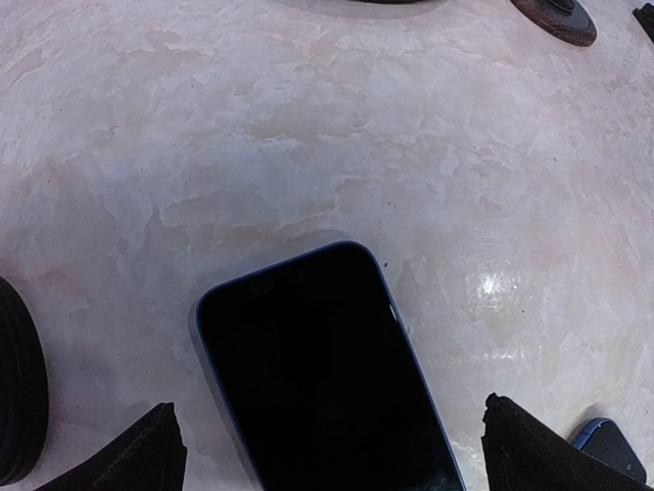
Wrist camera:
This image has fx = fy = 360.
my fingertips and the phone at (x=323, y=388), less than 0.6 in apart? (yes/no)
No.
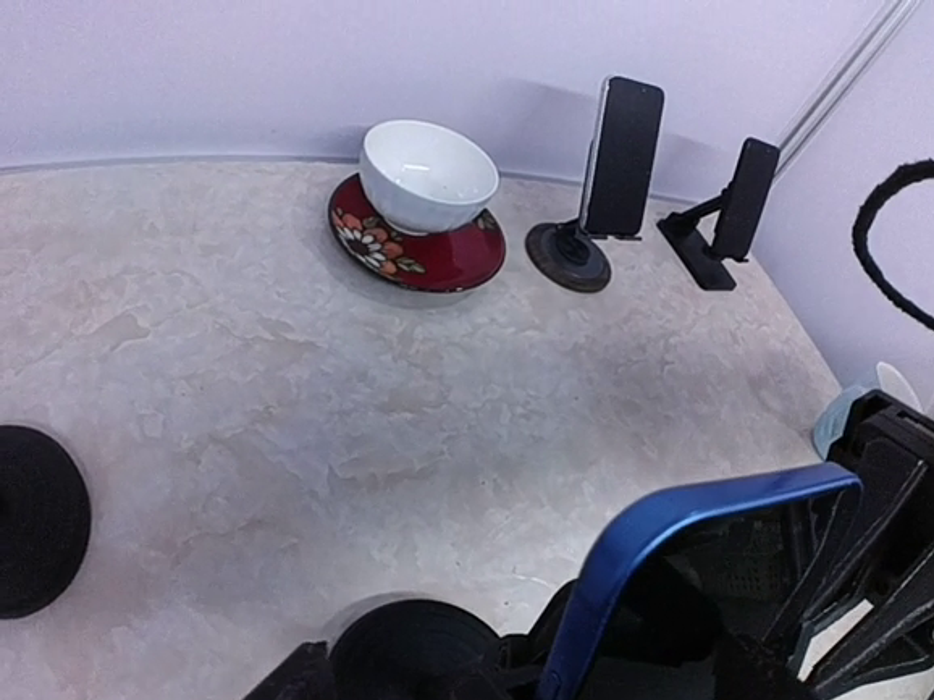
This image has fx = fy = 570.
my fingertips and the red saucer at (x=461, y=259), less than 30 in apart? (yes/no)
Yes.
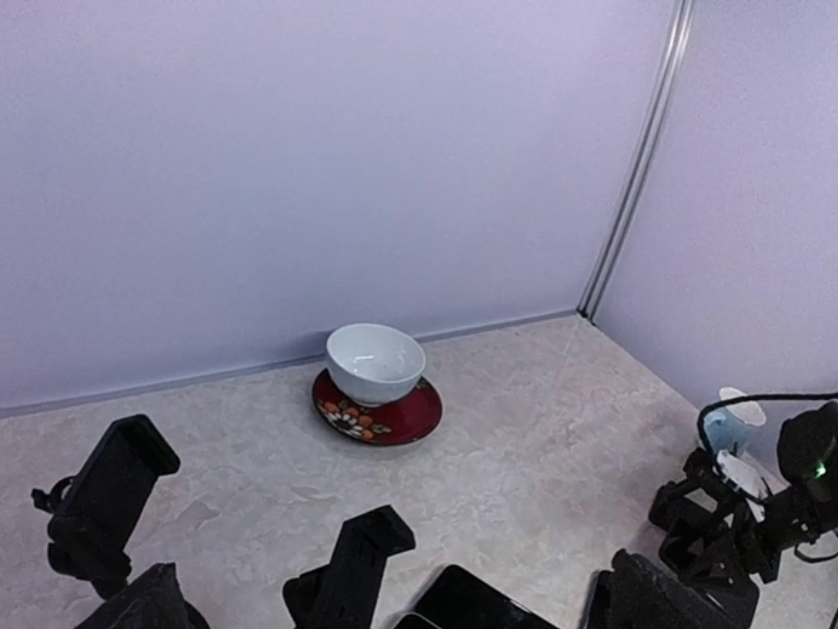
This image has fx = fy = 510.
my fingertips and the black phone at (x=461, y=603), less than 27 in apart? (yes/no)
Yes.
